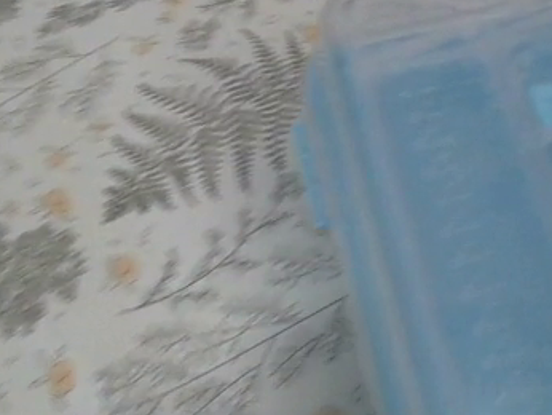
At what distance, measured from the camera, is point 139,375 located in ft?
1.025

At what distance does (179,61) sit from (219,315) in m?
0.159

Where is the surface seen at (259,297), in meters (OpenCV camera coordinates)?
(-0.009, 0.046, 0.322)

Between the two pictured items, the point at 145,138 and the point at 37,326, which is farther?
the point at 145,138

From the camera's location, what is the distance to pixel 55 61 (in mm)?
385

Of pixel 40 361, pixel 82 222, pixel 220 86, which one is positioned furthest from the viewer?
pixel 220 86

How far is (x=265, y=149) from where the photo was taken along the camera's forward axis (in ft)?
1.154

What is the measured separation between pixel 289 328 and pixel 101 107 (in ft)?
0.569

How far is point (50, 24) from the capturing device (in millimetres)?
396

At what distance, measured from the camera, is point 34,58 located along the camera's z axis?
15.25 inches

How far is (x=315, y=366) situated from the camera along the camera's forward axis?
12.13 inches

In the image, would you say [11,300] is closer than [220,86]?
Yes

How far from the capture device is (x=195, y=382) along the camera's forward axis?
30.9 centimetres

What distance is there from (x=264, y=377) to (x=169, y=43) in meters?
0.209

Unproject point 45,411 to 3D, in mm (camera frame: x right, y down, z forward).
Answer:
(-115, 101, 310)

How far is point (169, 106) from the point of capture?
1.203ft

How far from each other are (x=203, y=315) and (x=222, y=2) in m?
0.200

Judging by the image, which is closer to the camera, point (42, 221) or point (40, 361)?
point (40, 361)

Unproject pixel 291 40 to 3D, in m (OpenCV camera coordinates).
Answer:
(0.009, -0.102, 0.377)

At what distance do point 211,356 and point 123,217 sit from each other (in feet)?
0.299

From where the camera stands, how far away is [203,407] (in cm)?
30.5

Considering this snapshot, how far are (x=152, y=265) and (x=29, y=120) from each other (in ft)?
0.412

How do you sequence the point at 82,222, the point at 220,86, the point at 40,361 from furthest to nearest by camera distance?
the point at 220,86 > the point at 82,222 > the point at 40,361
